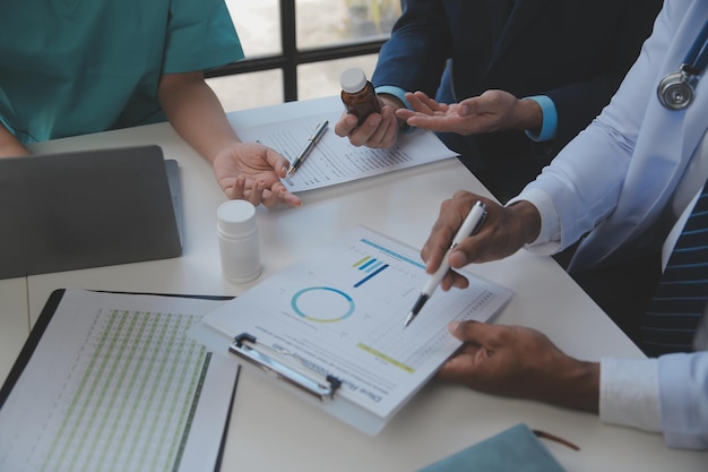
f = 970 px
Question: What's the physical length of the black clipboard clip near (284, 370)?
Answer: close to 10.9 cm

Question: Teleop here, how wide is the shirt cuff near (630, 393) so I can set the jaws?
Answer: My estimate is 7.5 cm.

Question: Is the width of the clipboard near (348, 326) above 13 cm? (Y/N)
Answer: Y

